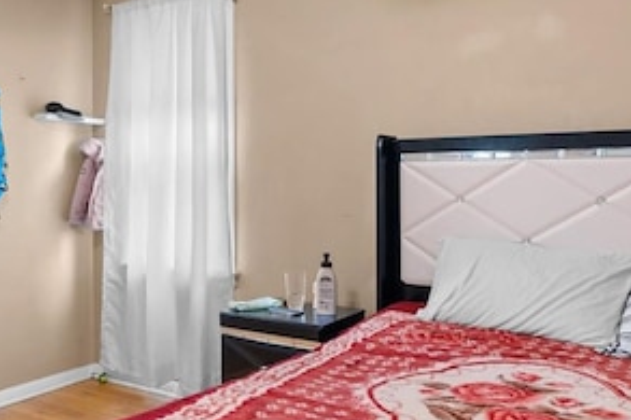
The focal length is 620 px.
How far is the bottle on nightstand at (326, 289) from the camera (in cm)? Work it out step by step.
Edge pixels: (324, 252), (324, 318)
Actual span ≈ 30.5 cm
Span in pixels = 318 - 252 = 66 px
Depth = focal length * actual span / span in pixels = 620 * 30.5 / 66 = 286.5 cm
